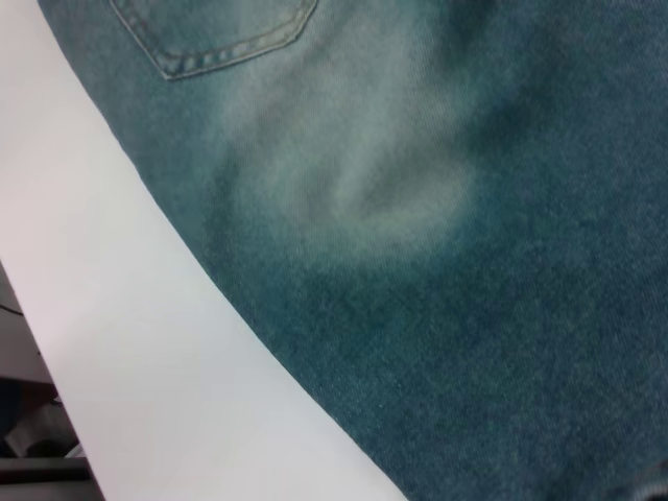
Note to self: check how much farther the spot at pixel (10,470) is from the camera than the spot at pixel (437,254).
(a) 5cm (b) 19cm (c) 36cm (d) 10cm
(c)
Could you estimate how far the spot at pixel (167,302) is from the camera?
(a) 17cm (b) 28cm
(b)
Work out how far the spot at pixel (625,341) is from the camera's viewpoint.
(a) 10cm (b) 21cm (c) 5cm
(b)
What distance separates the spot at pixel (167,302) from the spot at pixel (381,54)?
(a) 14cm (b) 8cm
(a)
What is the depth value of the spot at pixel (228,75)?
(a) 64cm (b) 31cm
(b)
